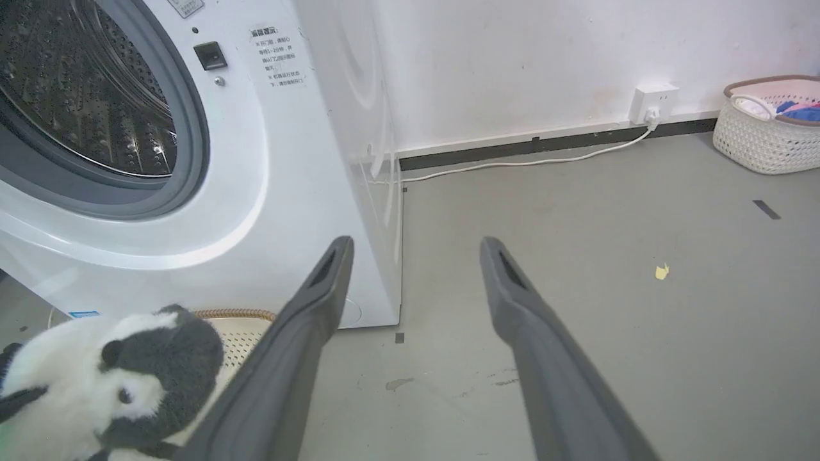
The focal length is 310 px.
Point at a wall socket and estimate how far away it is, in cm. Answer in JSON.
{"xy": [653, 95], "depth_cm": 78.0}
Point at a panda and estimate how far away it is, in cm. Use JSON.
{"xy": [109, 380], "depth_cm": 25.0}
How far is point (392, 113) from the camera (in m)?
0.85
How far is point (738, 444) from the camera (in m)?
0.38
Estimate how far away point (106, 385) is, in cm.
24.9
